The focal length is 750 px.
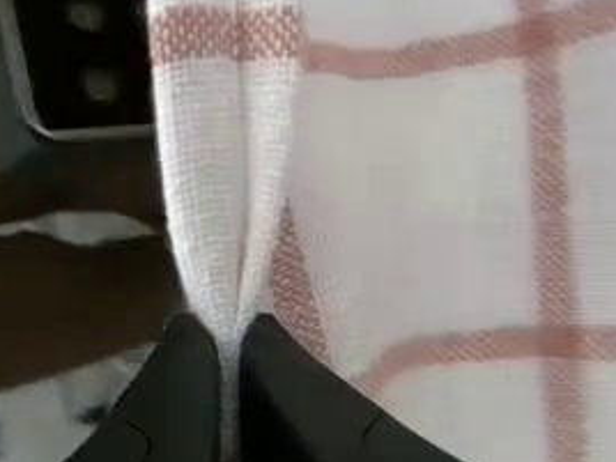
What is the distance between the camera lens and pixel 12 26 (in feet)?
0.530

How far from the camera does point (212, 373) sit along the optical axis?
0.275 feet

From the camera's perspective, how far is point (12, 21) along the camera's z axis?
0.162 metres

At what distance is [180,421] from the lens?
71 mm

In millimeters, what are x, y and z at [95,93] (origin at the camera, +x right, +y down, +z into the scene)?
(-51, -33, 173)

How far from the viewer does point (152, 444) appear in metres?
0.065

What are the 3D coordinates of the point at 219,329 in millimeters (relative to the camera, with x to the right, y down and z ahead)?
(-12, 13, 99)

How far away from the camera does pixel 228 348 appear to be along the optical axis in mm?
92

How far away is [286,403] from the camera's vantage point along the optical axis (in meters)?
0.078

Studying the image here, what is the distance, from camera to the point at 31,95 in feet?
0.539

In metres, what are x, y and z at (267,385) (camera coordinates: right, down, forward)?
(-0.005, 0.017, 0.082)

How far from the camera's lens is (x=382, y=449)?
0.069 metres
